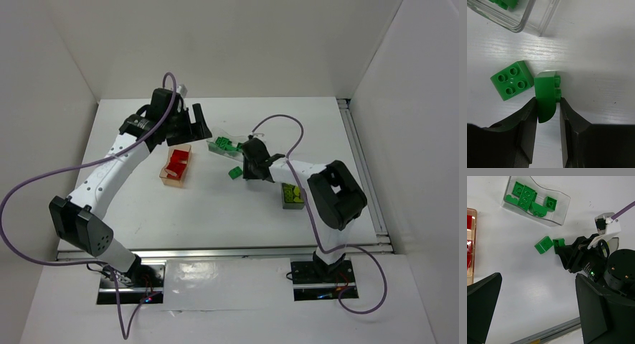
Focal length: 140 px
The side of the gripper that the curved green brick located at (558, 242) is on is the right.
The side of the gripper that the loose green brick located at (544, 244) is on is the right.
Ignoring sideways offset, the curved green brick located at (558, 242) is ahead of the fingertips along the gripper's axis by 0.217 m.
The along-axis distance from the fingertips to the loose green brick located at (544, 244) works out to 0.205 m.
